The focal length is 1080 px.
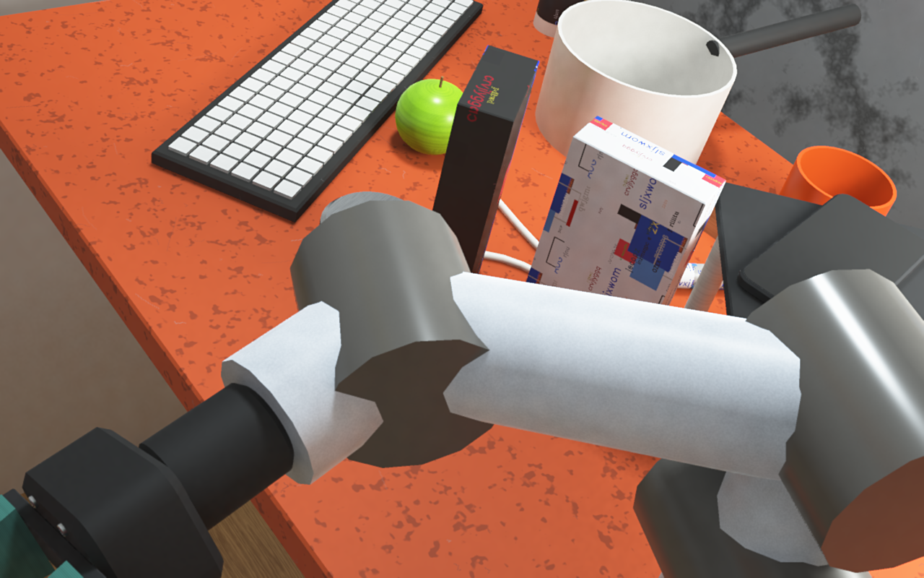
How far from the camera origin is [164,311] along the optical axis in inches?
29.79

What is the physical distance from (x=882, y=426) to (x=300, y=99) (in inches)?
26.96

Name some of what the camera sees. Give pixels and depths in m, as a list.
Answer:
- box (623, 217): 0.697 m

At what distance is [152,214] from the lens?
829mm

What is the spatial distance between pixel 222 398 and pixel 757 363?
0.20m

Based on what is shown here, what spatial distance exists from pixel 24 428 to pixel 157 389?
200 millimetres

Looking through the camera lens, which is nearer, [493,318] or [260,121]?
[493,318]

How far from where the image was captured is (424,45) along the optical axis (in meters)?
1.07

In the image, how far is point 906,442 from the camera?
0.36 metres

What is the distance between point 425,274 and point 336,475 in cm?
27.7

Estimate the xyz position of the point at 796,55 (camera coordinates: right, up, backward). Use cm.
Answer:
(42.2, 29.5, -136.7)

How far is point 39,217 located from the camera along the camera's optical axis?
4.222 feet

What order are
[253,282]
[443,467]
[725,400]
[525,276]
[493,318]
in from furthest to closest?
1. [525,276]
2. [253,282]
3. [443,467]
4. [493,318]
5. [725,400]

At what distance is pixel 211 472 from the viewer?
0.40 m

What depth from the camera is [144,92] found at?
944 mm

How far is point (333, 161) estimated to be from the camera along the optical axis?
903mm

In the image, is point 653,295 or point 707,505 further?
point 653,295

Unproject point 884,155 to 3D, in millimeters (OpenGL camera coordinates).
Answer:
(513, 162, -1313)
